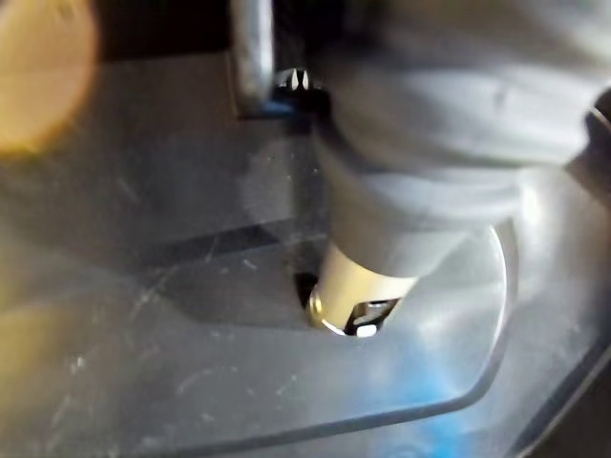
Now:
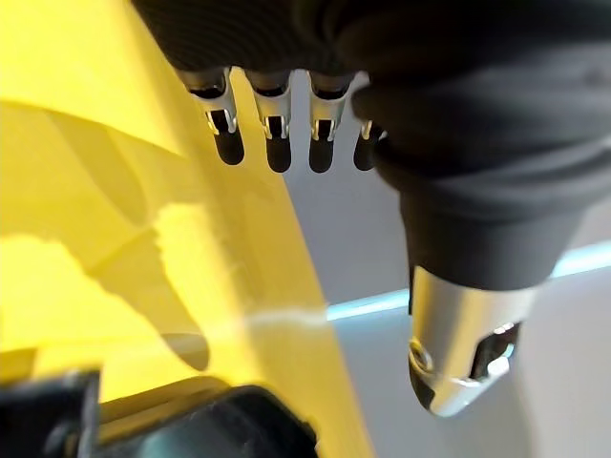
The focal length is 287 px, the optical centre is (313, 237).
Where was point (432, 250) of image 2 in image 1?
on the gripper
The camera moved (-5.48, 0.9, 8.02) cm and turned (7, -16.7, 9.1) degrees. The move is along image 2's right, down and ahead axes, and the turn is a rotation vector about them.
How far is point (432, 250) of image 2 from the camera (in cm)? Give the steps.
Match in image 1: it moves with the camera, so can't triangulate
Estimated depth ≈ 5.9 cm
